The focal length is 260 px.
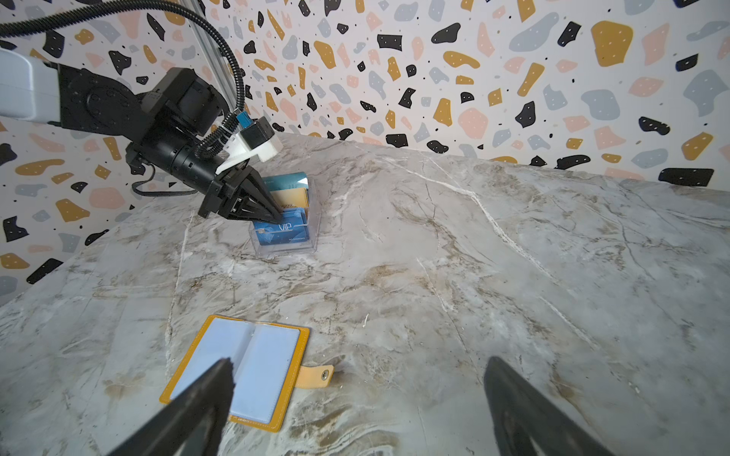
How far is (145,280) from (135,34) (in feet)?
1.751

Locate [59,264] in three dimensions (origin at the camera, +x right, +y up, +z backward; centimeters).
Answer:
(-65.3, -8.0, -55.7)

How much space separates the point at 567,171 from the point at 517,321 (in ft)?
1.045

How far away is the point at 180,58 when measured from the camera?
0.665 meters

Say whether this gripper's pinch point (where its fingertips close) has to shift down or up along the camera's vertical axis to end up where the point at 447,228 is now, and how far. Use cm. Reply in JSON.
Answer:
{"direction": "up", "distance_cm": 4.5}

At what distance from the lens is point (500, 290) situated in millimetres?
333

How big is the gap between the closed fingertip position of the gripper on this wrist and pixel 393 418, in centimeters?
21.5

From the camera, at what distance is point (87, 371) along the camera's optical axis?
0.347 m

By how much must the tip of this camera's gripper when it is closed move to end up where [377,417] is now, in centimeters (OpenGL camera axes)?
(2.0, -13.4, -16.8)

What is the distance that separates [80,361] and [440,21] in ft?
2.431

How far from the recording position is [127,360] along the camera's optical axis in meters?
0.348

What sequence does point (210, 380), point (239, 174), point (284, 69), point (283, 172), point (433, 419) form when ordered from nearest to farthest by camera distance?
point (210, 380) → point (433, 419) → point (239, 174) → point (283, 172) → point (284, 69)

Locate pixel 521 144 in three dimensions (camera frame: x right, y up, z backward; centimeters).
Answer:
(31.6, 14.8, -50.0)

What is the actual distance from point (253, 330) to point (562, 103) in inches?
23.22

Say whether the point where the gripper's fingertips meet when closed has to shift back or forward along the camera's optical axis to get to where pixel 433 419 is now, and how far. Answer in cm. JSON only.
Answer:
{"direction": "forward", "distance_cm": 16.0}

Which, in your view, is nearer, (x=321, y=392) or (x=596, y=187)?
(x=321, y=392)

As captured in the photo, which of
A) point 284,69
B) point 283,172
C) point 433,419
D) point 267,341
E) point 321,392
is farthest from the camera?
point 284,69

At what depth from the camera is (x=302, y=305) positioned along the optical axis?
1.193 ft

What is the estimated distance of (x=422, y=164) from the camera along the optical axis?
0.546 metres

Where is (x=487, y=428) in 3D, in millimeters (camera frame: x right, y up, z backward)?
(122, -181, -244)

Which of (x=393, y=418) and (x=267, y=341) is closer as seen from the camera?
(x=393, y=418)

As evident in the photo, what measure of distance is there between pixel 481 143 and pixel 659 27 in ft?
0.840

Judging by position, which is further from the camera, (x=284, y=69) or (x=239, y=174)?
(x=284, y=69)

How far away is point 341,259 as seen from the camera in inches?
16.05

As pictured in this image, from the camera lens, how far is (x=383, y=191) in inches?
19.90

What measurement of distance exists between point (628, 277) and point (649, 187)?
198 mm

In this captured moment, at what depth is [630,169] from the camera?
439mm
